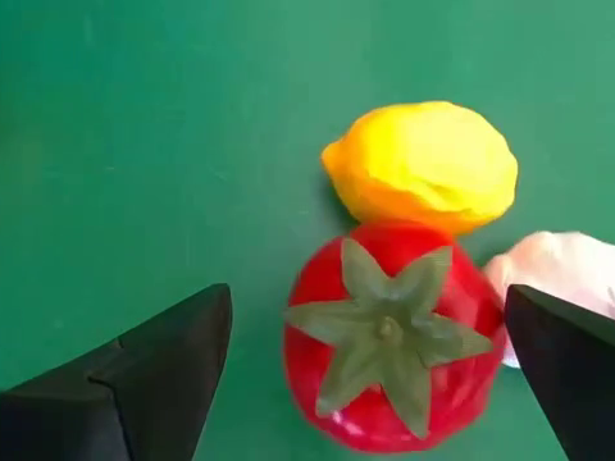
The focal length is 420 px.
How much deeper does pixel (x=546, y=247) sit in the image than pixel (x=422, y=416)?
about 1.7 in
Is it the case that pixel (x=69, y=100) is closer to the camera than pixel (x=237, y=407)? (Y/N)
N
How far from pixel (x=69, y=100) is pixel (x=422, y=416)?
about 7.3 in
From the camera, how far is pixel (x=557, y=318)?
about 3.3 in
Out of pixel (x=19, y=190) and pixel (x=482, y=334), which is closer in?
pixel (x=482, y=334)
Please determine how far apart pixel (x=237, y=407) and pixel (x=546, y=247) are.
about 5.1 in
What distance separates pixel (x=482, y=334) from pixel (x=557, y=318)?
about 0.9 in
